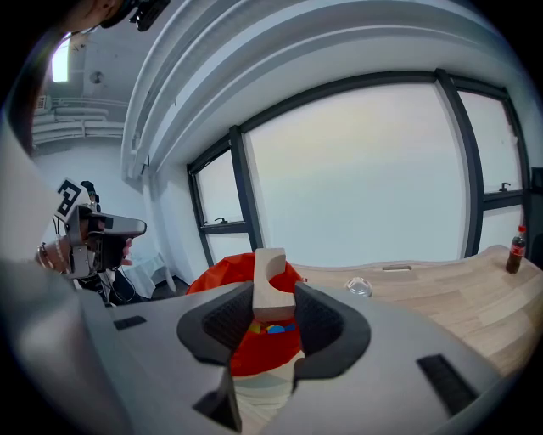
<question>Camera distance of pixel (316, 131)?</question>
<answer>Roughly 73.4 cm from the viewpoint.</answer>
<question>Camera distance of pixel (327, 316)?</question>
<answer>Roughly 6.2 cm from the viewpoint.</answer>
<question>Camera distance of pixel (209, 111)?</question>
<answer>Roughly 72.4 cm from the viewpoint.</answer>
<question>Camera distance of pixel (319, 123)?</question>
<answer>Roughly 71.2 cm from the viewpoint.</answer>
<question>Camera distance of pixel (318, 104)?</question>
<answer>Roughly 67.5 cm from the viewpoint.</answer>
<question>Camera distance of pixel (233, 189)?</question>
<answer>Roughly 118.2 cm from the viewpoint.</answer>
